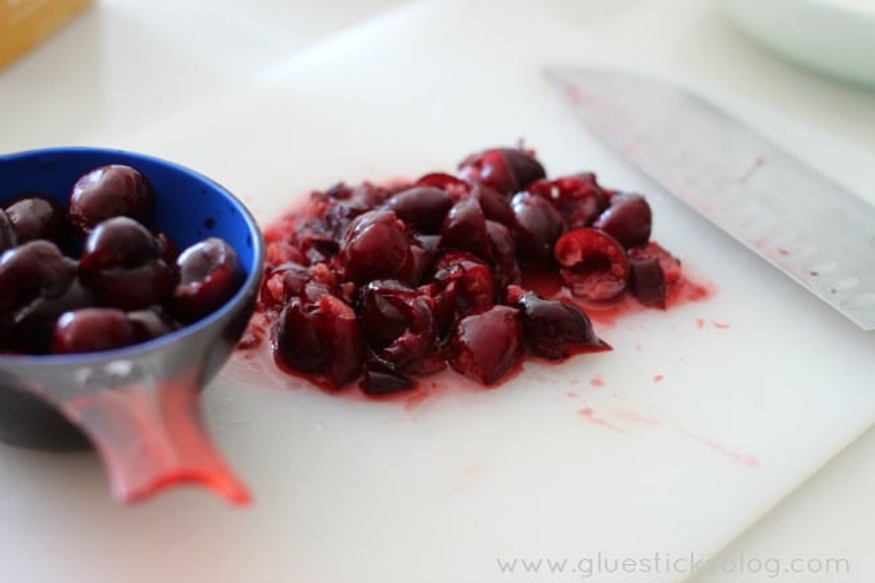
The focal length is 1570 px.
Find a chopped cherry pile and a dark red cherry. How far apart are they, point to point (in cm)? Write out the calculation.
Chopped cherry pile: at (451, 273), depth ≈ 38.6 cm
Dark red cherry: at (553, 326), depth ≈ 38.0 cm
Offset across the image ≈ 2.8 cm
Depth offset = 38.6 - 38.0 = 0.6 cm
Distance = √(offset across the image² + depth offset²) = √(2.8² + 0.6²) = 2.9 cm
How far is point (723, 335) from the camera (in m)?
0.402
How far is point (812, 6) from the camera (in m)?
0.486
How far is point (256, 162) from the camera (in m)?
0.450
